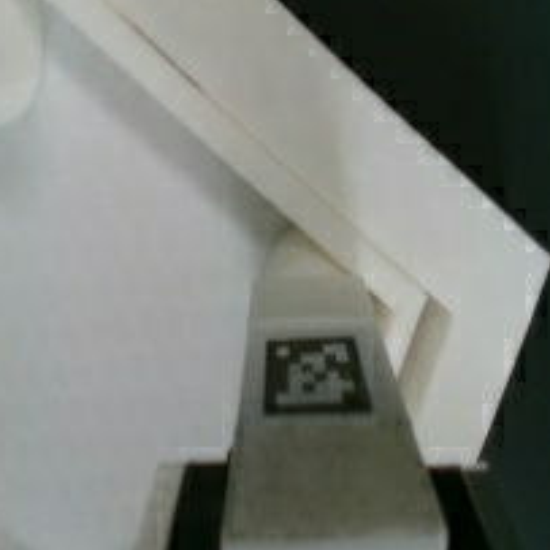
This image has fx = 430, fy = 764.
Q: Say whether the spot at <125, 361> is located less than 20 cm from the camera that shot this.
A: Yep.
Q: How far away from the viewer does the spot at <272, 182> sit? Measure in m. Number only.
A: 0.118
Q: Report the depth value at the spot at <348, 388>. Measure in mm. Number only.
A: 78
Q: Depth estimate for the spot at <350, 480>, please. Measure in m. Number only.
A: 0.063
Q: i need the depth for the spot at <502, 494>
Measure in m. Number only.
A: 0.158
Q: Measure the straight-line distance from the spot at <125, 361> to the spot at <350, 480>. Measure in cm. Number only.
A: 11.6
